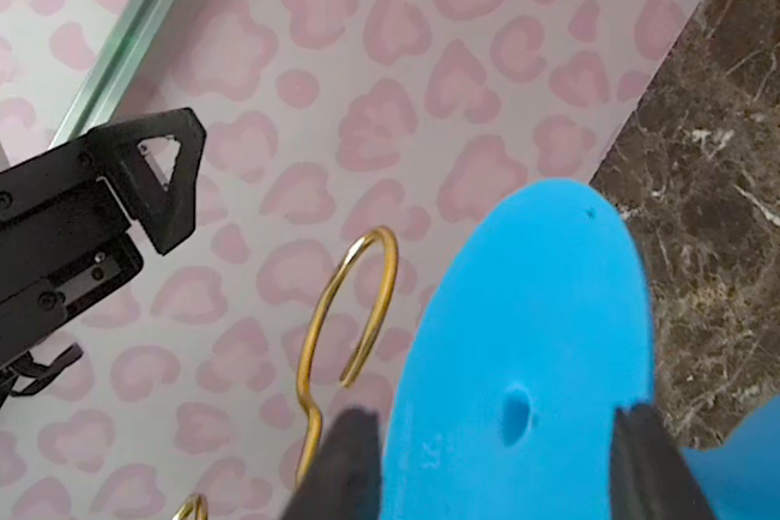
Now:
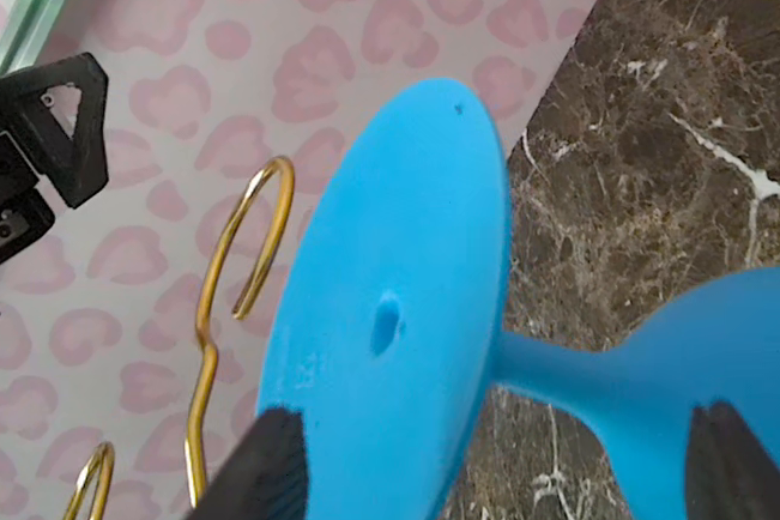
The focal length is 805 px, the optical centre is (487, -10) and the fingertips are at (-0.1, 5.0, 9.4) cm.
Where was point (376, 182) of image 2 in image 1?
[503, 272]
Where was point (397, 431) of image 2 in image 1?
out of view
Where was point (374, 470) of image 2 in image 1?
out of view
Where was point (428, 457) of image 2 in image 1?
out of view
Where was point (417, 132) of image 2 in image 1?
[543, 228]
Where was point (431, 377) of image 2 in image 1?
[566, 473]
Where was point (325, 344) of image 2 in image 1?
[451, 426]
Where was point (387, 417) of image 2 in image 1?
[520, 509]
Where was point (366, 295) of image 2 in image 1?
[493, 382]
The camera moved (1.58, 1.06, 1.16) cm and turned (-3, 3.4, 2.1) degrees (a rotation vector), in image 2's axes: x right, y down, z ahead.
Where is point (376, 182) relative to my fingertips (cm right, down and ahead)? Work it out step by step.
Match in image 1: (503, 272)
Lens distortion: small
With the camera's turn undone = (503, 272) rotated by (3, -3.4, -2.1) degrees = (465, 226)
Parallax in x = 465 - 376 = 89 px
Pixels from centre = 465 - 487 = -22 px
Depth = (focal length × move right - pixels from centre × move ahead) / parallax = (805 × 1.58 - (-22) × 1.16) / 89 = (1271.9 - (-25.52)) / 89 = 1297.42 / 89 = 14.6 cm
Right of the camera ≈ -2.0 cm
Down from the camera ≈ 3.3 cm
From the fingertips = (right, down, depth) - fingertips = (-2.0, 3.3, 14.6) - (-0.1, 5.0, 9.4) = (-1.9, -1.7, 5.2) cm
Between the fingers? no
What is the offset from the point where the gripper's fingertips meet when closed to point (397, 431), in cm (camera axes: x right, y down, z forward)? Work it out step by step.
Match in image 1: out of view, so can't triangulate
Estimated depth ≈ 11.3 cm
Right of the camera ≈ -1.3 cm
Down from the camera ≈ 5.8 cm
From the fingertips = (right, down, depth) - fingertips = (-1.3, 5.8, 11.3) - (-0.1, 5.0, 9.4) = (-1.2, 0.8, 1.9) cm
Between the fingers? maybe
